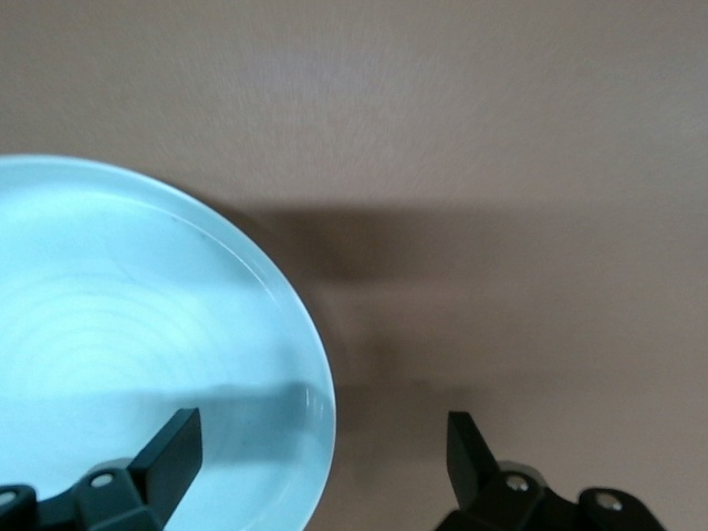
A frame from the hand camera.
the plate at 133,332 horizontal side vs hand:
left
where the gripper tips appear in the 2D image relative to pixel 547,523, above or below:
above
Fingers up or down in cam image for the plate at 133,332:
up
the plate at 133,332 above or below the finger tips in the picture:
above
